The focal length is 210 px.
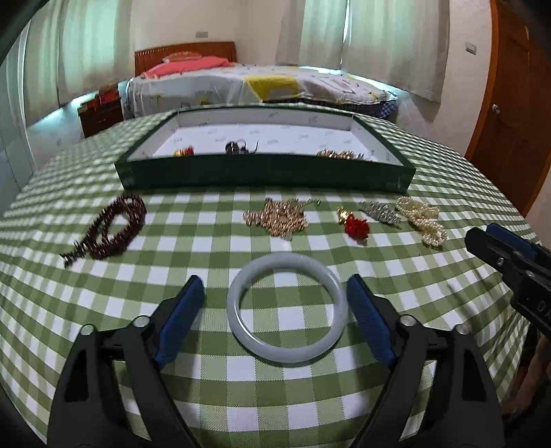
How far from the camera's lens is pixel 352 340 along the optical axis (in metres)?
0.100

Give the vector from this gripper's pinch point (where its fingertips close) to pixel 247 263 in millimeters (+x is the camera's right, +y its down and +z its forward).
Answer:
(-19, -7, 8)

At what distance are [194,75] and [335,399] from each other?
0.972 meters

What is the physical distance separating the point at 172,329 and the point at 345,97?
1103 millimetres

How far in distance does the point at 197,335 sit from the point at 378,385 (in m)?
0.104

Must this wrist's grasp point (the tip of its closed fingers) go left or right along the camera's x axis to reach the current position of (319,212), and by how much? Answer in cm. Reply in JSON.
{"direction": "right", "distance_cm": 3.8}

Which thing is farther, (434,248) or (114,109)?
(114,109)

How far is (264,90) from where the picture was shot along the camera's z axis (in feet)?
1.859

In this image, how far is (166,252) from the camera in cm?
14.0

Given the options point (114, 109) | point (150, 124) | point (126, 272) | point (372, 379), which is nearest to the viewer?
point (372, 379)

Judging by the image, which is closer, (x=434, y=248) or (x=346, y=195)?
(x=434, y=248)

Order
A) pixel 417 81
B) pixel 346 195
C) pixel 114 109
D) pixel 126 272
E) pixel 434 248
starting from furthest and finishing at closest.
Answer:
pixel 114 109, pixel 417 81, pixel 346 195, pixel 434 248, pixel 126 272

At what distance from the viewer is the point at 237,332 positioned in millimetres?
99

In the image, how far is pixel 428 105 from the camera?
114.3 cm

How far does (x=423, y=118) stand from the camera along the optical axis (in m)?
1.229

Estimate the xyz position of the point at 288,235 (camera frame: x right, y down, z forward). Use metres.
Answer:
(0.009, 0.010, 0.157)

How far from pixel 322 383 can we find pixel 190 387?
0.220 feet

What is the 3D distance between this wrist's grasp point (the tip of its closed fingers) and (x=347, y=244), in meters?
0.062

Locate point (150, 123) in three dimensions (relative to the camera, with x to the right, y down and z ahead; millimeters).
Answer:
(-281, -221, 379)

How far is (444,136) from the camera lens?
46.14 inches

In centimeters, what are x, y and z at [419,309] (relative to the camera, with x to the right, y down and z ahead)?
(9.9, 6.1, 11.3)

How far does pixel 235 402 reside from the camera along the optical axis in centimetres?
7.4

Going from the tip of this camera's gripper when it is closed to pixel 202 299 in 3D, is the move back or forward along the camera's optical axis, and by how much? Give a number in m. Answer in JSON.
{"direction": "back", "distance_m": 0.020}

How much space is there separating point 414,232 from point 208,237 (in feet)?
0.600

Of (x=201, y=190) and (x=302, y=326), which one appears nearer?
(x=302, y=326)

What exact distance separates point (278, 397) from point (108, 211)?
202mm

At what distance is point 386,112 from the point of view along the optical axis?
1246 millimetres
